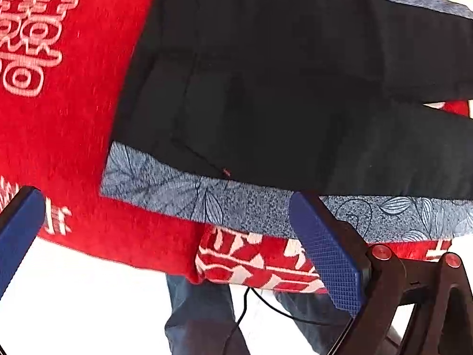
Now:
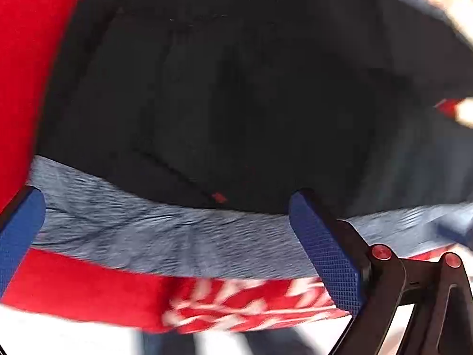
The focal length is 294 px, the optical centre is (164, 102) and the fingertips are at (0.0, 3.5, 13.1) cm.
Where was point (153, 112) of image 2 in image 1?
[184, 115]
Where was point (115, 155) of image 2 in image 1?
[157, 143]
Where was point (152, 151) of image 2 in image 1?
[182, 140]
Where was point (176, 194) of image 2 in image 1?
[196, 168]
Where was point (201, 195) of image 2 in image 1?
[214, 169]
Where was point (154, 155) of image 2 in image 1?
[184, 143]
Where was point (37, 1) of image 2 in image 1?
[110, 44]
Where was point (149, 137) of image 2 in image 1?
[180, 132]
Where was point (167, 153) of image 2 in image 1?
[192, 142]
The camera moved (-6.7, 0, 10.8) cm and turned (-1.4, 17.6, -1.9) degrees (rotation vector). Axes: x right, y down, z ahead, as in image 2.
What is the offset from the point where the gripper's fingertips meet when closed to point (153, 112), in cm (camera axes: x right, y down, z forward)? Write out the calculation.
Same point in image 1: (184, 115)
Lens distortion: small
Without the rotation = (184, 115) rotated by (1.4, -17.6, 1.9) degrees = (92, 107)
Shift in x = 92 - 153 = -61 px
Pixels from centre = 92 - 164 = -72 px
Depth = (focal length · move right - pixels from centre · move ahead) / shift = (294 · (-6.7) - (-72) · 10.8) / (-61) = (-1969.8 - (-777.6)) / (-61) = -1192.2 / (-61) = 19.5 cm
Right of the camera = (x - centre x) · depth / focal length = (153 - 164) · 19.5 / 294 = -0.7 cm
Down from the camera = (y - centre y) · depth / focal length = (112 - 102) · 19.5 / 294 = 0.7 cm
From the fingertips = (right, down, depth) - fingertips = (-0.7, 0.7, 19.5) - (0.0, 3.5, 13.1) = (-0.7, -2.8, 6.4) cm
If I closed now, would that point be between the fingertips? no
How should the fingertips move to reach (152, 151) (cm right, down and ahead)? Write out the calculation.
Same point in image 1: (182, 140)
Lens distortion: small
Without the rotation = (182, 140) rotated by (1.4, -17.6, 1.9) degrees = (89, 133)
Shift in x = 89 - 152 = -63 px
Pixels from centre = 89 - 164 = -75 px
Depth = (focal length · move right - pixels from centre · move ahead) / shift = (294 · (-6.7) - (-75) · 10.8) / (-63) = (-1969.8 - (-810)) / (-63) = -1159.8 / (-63) = 18.4 cm
Right of the camera = (x - centre x) · depth / focal length = (152 - 164) · 18.4 / 294 = -0.8 cm
Down from the camera = (y - centre y) · depth / focal length = (151 - 102) · 18.4 / 294 = 3.1 cm
From the fingertips = (right, down, depth) - fingertips = (-0.8, 3.1, 18.4) - (0.0, 3.5, 13.1) = (-0.8, -0.4, 5.3) cm
If I closed now, would that point be between the fingertips? no
